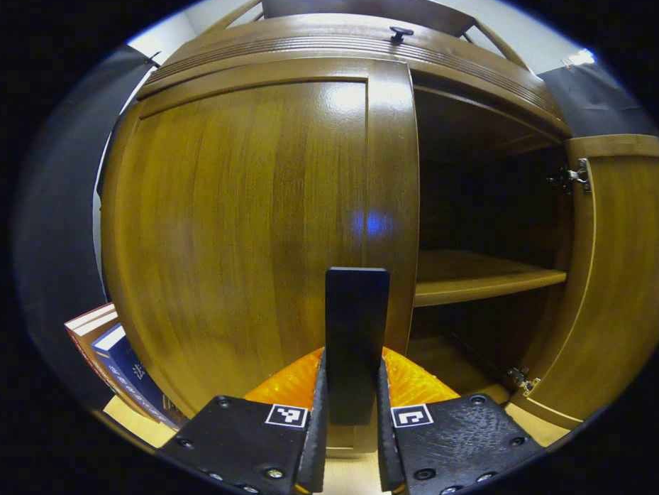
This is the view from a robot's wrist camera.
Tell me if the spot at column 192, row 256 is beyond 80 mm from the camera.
yes

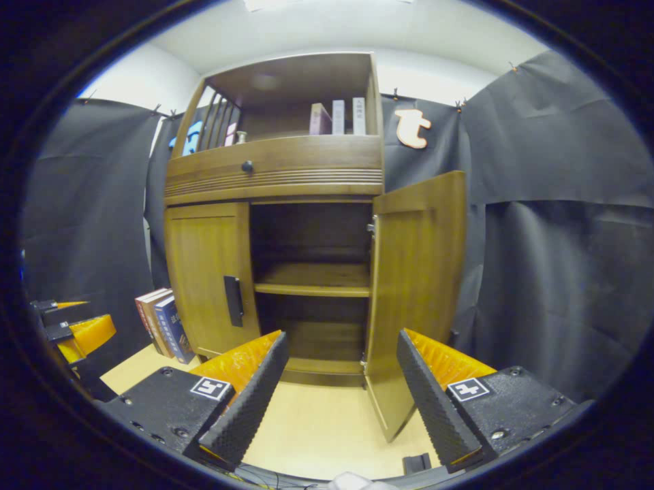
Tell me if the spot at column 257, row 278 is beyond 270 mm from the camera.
yes

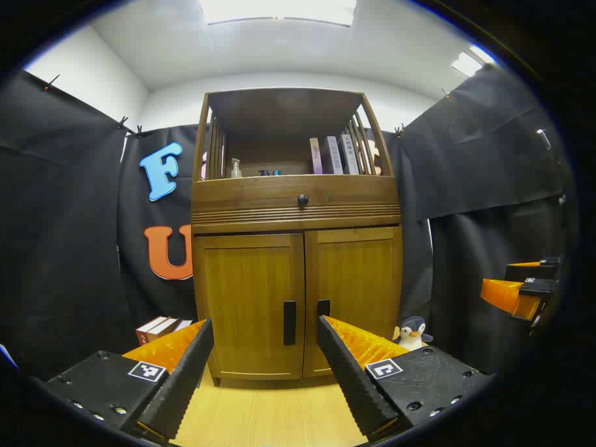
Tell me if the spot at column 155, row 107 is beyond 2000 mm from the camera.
no

